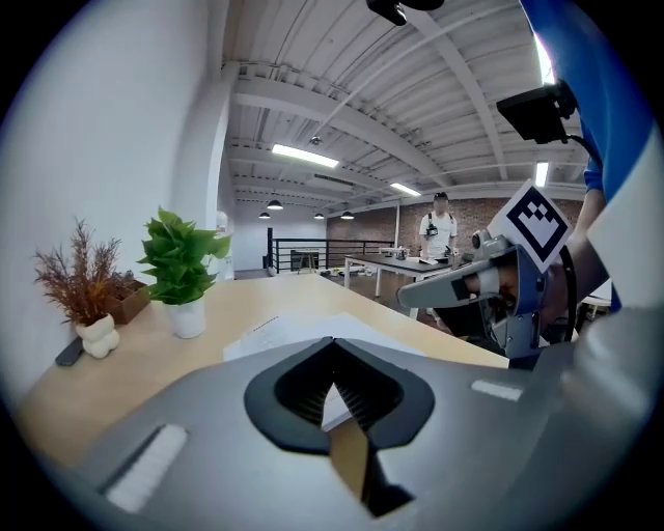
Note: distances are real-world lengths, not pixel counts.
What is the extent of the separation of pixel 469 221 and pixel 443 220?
10.310 ft

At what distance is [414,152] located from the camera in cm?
252.5

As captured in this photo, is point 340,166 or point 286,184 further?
point 286,184

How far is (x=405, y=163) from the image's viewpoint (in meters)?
3.209

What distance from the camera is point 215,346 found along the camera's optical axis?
0.916 ft

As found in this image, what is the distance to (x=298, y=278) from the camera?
900 millimetres

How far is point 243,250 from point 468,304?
6036 mm

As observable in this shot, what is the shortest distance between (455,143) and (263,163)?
13.243 ft

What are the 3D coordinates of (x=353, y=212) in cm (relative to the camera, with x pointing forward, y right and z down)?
(579.2, 87.8, -194.1)

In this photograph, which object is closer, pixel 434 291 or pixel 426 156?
pixel 434 291

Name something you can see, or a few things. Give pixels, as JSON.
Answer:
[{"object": "book", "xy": [279, 334]}]

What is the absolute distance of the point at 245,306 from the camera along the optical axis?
494mm

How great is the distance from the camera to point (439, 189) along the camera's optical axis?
3.792m

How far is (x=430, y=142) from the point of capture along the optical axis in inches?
89.81

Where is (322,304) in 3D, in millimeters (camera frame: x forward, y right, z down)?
(556, -30, 153)

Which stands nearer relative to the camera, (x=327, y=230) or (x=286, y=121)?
(x=286, y=121)

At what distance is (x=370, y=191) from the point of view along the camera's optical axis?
4.753 metres

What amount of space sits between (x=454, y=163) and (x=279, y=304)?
4.584 metres
